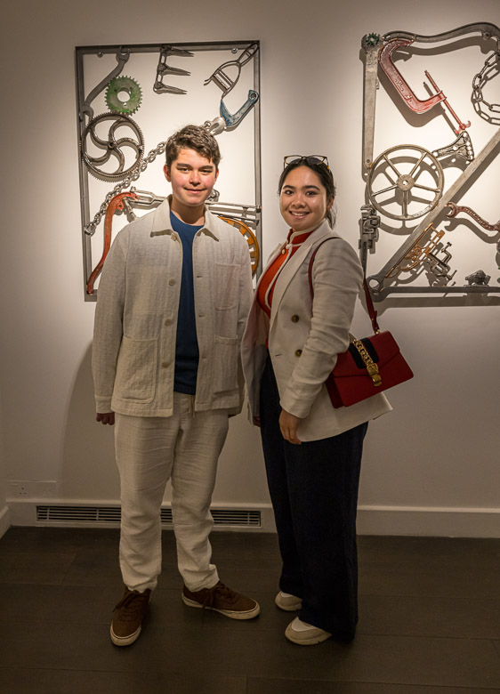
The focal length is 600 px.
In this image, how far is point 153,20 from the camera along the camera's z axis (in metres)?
2.33

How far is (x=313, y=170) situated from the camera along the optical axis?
1.71 metres

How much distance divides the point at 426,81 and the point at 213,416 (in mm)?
1532

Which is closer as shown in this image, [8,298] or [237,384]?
[237,384]

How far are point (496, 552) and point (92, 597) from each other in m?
1.64

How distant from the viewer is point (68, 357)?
8.52ft

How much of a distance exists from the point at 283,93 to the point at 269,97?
0.19 ft

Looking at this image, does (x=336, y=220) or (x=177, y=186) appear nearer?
(x=177, y=186)

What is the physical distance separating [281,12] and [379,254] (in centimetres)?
101

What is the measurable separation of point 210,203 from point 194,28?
67cm

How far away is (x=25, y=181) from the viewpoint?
97.0 inches

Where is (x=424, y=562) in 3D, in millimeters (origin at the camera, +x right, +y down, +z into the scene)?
(711, 877, 2426)

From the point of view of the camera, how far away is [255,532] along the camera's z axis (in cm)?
268

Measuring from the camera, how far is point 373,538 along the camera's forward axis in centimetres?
262

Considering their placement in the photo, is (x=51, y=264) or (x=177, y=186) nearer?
(x=177, y=186)

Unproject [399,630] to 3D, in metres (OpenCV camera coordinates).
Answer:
(0.50, 0.95, 2.00)

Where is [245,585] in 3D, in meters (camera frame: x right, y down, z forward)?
(-0.02, 0.91, 2.27)

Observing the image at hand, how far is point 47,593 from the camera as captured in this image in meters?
2.21

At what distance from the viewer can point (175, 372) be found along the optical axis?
194 cm

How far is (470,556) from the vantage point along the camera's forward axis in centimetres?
247

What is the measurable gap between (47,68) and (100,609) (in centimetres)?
207
